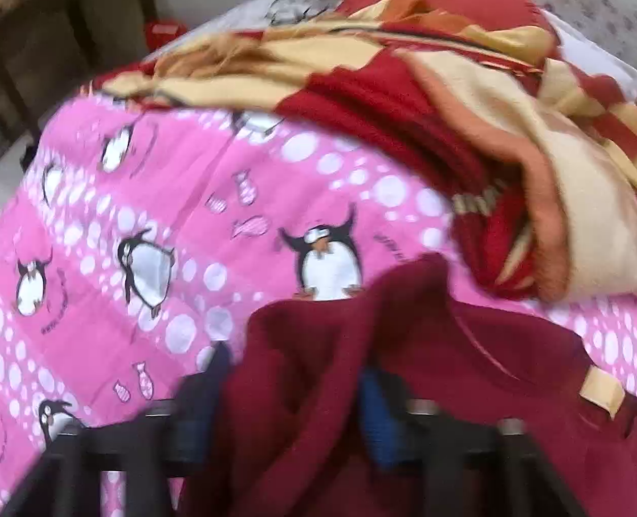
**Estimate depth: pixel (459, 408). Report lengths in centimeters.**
11.9

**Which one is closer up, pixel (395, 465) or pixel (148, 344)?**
pixel (395, 465)

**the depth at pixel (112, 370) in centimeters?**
15.8

